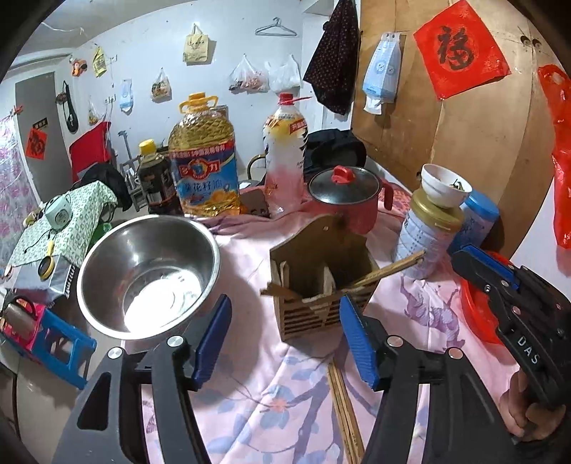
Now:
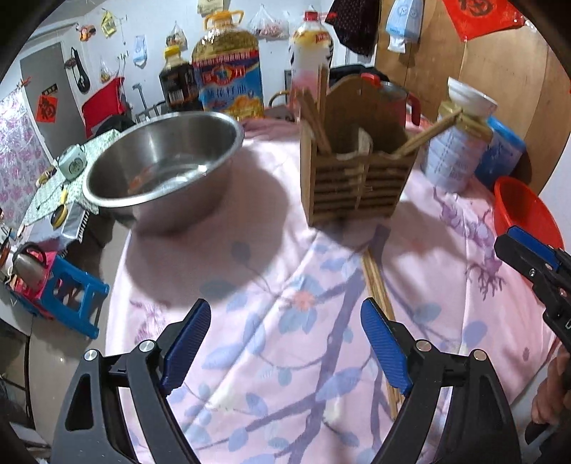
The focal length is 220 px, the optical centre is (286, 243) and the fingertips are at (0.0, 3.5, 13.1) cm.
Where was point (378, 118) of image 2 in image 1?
[344, 246]
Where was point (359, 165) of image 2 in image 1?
[323, 302]
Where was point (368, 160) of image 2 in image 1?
[331, 298]
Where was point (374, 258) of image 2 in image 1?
[338, 366]
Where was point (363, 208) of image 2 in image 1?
[329, 324]
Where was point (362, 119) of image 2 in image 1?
[329, 250]
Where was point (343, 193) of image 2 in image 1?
[310, 320]
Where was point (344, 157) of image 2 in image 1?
[309, 300]
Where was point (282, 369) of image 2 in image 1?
[266, 453]
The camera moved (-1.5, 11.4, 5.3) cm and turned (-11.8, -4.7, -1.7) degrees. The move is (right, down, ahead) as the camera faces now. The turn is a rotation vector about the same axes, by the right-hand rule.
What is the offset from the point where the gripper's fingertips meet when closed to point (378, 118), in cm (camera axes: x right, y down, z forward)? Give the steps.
In image 1: (344, 246)
Lens distortion: too large to triangulate
Depth by eye ≈ 24.1 cm
Right of the camera ≈ 12.2 cm
Down from the camera ≈ -16.6 cm
From the fingertips = (right, down, depth) - fingertips = (12.2, -16.6, 24.1) - (0.0, 3.5, 13.1) = (12.2, -20.1, 11.0) cm
Is that point where the fingertips would close? no
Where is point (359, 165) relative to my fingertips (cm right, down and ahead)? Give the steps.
In image 1: (323, 302)
Lens distortion: too large to triangulate
Depth by eye ≈ 24.2 cm
Right of the camera ≈ 8.8 cm
Down from the camera ≈ -9.3 cm
From the fingertips = (right, down, depth) - fingertips = (8.8, -9.3, 24.2) - (0.0, 3.5, 13.1) = (8.8, -12.8, 11.1) cm
Is that point where the fingertips would close? no
